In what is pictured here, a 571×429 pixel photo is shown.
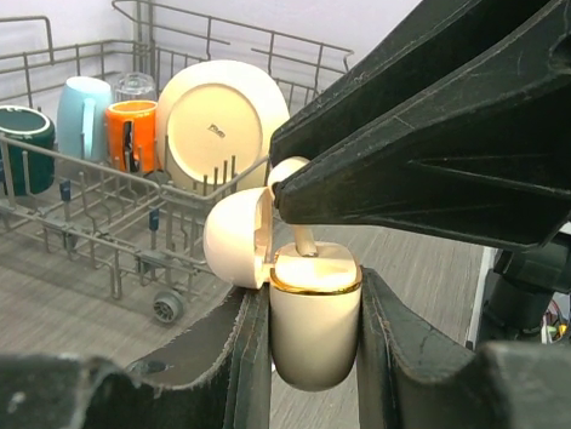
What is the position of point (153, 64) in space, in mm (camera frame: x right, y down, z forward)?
(-259, -295, 961)

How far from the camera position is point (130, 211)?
26.22 inches

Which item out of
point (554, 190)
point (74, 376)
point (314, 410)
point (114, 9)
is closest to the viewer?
point (74, 376)

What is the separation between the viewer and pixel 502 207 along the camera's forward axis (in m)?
0.128

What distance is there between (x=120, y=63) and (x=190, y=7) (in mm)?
177

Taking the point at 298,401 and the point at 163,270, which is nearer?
the point at 298,401

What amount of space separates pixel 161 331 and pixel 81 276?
133 mm

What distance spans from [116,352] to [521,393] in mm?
480

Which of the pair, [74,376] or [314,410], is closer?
[74,376]

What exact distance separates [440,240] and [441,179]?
0.621m

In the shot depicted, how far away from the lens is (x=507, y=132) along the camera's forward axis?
0.362 ft

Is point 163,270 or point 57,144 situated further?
point 57,144

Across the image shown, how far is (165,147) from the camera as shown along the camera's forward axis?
0.663 metres

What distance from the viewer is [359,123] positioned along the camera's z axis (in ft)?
0.435

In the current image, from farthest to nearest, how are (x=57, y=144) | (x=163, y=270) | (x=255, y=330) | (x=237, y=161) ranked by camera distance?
1. (x=57, y=144)
2. (x=237, y=161)
3. (x=163, y=270)
4. (x=255, y=330)

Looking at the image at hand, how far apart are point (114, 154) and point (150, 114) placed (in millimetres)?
81

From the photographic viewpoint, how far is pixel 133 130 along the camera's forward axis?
66.7 centimetres

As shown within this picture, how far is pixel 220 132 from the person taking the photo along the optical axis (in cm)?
63.6

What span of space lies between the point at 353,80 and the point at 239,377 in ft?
0.276

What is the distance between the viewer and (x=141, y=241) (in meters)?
0.618

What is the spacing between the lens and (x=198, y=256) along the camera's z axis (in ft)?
1.974

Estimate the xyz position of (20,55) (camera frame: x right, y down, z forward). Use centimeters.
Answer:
(-39.6, -23.9, 74.2)

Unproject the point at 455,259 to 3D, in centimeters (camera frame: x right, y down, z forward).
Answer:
(24.3, 6.5, 66.3)
